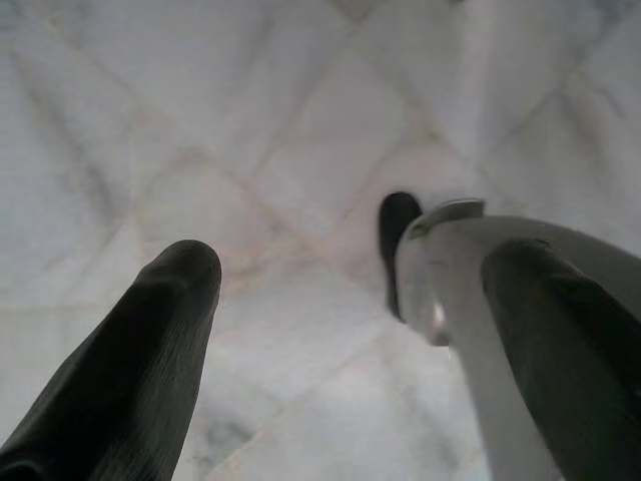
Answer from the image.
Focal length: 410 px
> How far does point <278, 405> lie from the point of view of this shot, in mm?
618 mm
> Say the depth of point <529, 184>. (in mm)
584 mm
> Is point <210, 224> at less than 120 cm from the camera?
yes
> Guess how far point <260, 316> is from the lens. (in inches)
23.8 in
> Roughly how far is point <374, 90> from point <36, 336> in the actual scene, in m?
0.619 m
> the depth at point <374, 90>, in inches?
22.4 in
